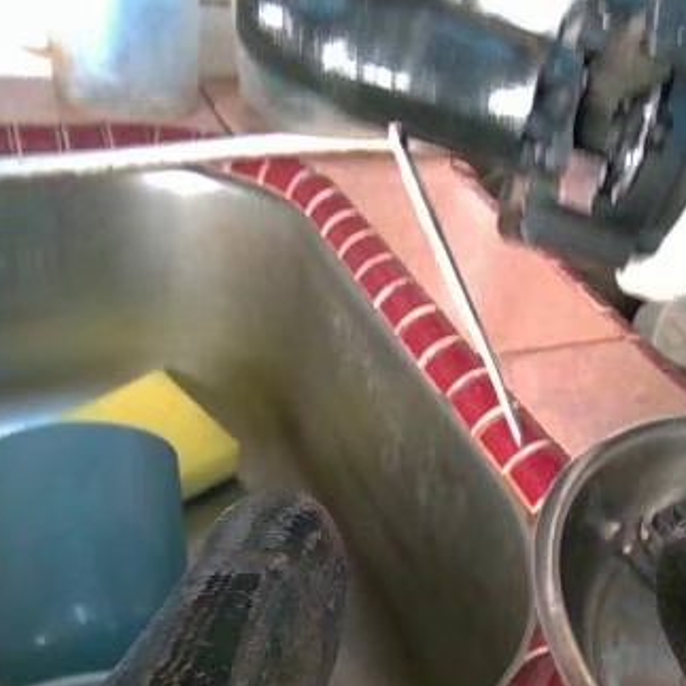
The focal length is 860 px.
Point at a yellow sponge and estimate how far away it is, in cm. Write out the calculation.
Position in the image: (153, 406)
Edge pixels: (110, 391), (233, 475)
Size in the image = √((233 − 110)² + (475 − 391)²) = 149 px
Real size ≈ 7.4 cm
Depth = focal length × real size ÷ size in the image = 860 × 7.4 ÷ 149 = 42.7 cm
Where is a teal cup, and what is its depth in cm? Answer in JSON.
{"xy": [75, 502], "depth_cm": 31.3}
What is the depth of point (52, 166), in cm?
35.1
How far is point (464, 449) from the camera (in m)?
0.272
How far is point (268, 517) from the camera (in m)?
0.095
